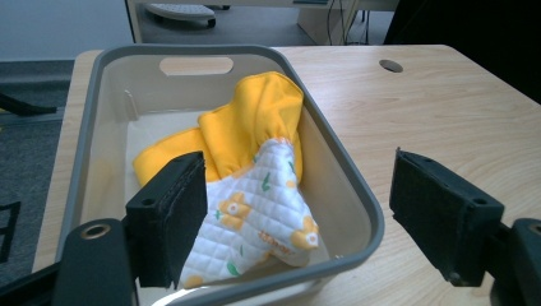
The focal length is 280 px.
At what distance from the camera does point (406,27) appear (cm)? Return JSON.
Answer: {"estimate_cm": 125}
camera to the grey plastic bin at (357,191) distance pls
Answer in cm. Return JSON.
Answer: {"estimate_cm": 21}
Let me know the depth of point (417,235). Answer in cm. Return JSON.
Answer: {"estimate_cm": 9}
